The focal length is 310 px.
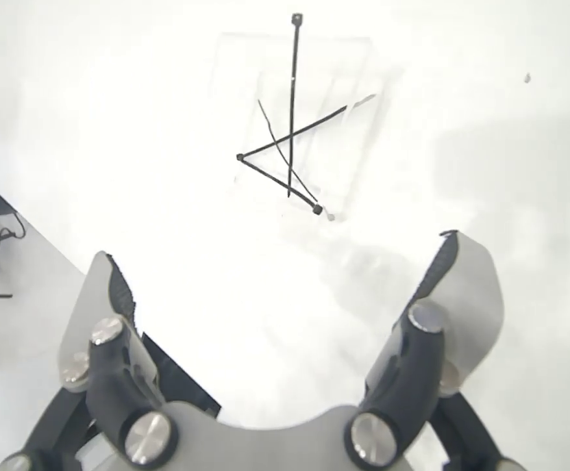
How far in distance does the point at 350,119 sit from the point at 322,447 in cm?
16.8

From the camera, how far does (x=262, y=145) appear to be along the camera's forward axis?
210mm

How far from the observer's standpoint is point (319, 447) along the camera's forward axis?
6.6 cm

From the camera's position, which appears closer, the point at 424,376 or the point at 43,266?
the point at 424,376

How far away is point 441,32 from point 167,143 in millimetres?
210

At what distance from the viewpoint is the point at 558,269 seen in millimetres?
142

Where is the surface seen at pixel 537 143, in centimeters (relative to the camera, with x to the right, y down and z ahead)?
(11.7, -4.3, 14.3)

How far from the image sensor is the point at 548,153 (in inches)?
5.56

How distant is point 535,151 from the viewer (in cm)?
14.3

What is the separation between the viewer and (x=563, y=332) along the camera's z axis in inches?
5.63

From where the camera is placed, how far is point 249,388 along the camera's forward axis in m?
0.234

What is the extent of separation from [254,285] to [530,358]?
163mm

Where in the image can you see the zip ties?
(293, 125)

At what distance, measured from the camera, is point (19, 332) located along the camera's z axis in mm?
2269

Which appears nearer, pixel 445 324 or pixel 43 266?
pixel 445 324

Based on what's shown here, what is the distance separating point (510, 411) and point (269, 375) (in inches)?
5.72

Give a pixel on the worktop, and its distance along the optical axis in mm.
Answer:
(435,8), 156 mm

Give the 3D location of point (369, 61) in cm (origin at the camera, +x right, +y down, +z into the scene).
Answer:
(4.9, -10.1, 17.3)

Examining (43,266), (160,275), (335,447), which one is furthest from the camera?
(43,266)
